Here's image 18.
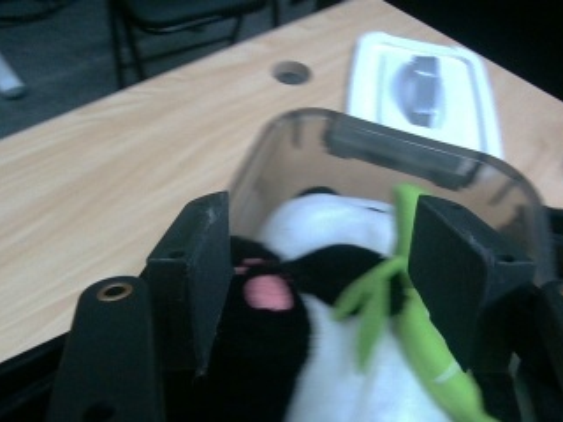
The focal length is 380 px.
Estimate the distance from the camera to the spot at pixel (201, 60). 46.6 cm
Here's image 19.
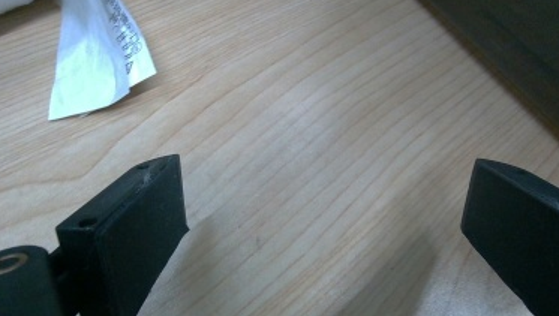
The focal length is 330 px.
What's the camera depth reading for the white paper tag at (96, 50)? 13.6 cm
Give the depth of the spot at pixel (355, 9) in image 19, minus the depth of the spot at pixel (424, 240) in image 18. 6.6 cm
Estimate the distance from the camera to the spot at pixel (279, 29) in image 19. 15.4 cm
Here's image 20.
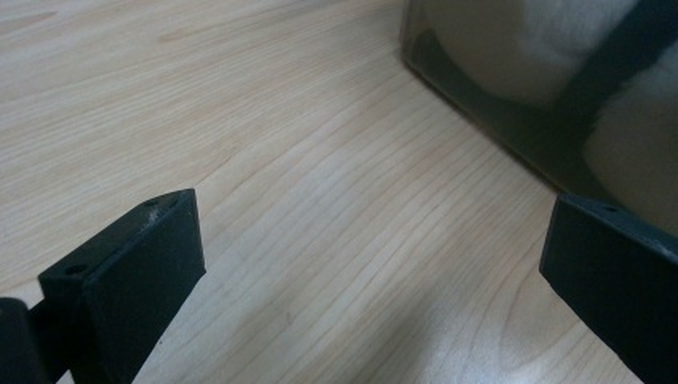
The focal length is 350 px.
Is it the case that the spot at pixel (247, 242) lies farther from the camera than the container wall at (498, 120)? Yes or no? No
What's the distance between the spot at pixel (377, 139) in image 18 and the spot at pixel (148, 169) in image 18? 22.3 cm
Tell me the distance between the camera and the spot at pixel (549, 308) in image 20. 13.2 cm
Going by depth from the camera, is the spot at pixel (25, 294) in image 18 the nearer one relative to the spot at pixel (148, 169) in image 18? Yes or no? Yes
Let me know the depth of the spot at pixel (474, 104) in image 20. 17.1 cm
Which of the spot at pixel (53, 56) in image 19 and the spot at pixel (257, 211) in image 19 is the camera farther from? The spot at pixel (53, 56) in image 19
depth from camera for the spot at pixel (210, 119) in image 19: 12.9 cm
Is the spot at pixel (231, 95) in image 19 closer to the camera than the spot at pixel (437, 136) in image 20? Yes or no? Yes
